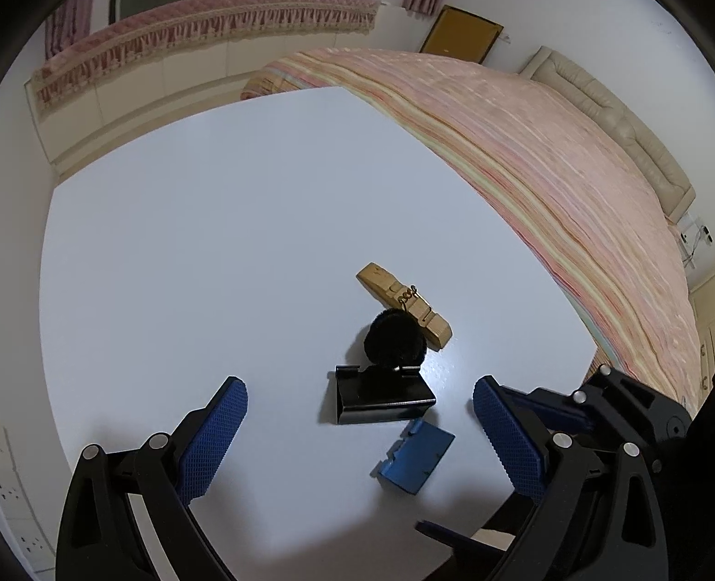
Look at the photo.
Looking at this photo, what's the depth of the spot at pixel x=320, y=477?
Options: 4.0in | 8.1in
4.0in
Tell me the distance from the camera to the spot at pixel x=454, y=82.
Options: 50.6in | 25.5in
25.5in
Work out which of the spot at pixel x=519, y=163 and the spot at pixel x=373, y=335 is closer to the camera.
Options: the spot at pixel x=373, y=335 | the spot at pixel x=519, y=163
the spot at pixel x=373, y=335
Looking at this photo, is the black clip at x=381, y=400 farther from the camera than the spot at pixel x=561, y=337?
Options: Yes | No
No
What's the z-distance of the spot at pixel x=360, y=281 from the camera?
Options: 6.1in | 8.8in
6.1in
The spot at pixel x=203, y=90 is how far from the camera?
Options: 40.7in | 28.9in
40.7in
